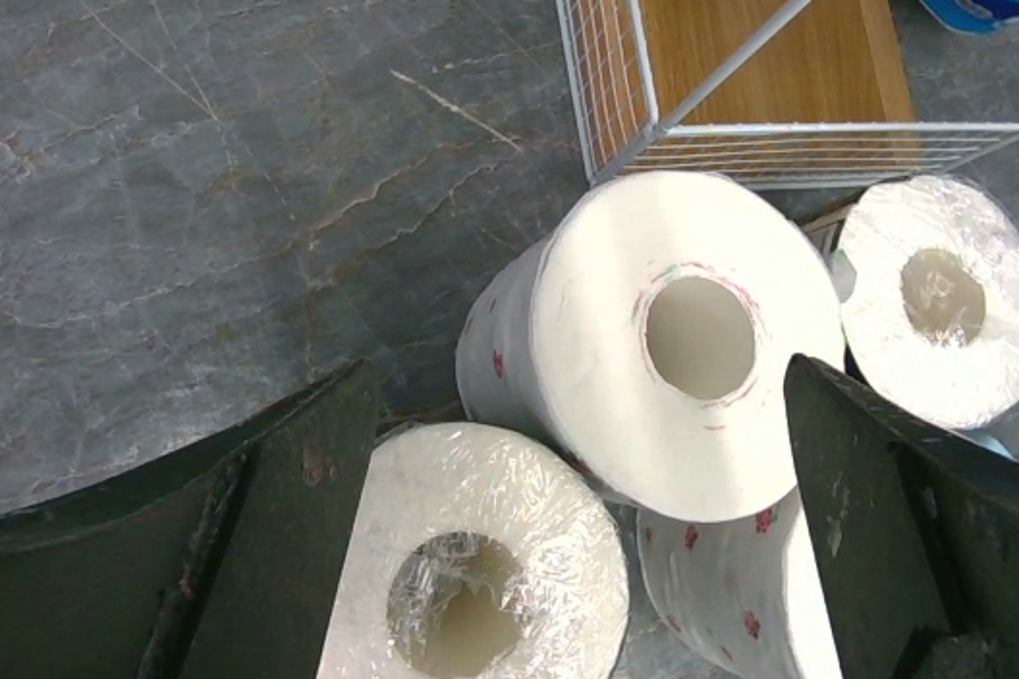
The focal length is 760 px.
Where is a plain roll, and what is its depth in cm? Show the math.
Pixel: (635, 342)
Opposite edges: (592, 475), (742, 187)
Apparent span = sqrt((742 - 592)**2 + (475 - 187)**2) = 325 px
Real span ~ 10.4 cm
Depth = focal length * real span / apparent span = 760 * 10.4 / 325 = 24.3 cm
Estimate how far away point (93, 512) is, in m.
0.078
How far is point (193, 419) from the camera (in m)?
0.286
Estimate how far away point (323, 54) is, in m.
0.328
